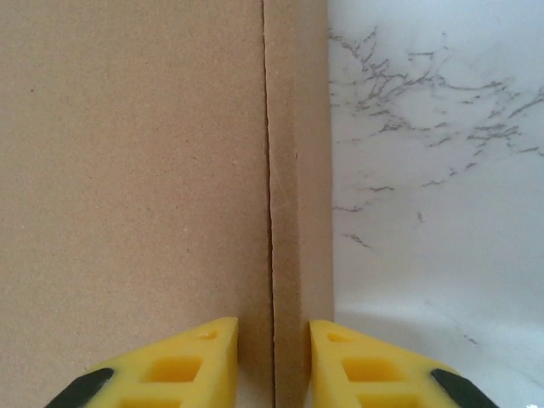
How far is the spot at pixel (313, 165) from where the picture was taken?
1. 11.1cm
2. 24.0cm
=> 1
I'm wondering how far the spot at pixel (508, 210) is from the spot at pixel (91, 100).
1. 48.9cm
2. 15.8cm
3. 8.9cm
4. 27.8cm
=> 2
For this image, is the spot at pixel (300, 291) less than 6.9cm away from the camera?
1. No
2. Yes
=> 1
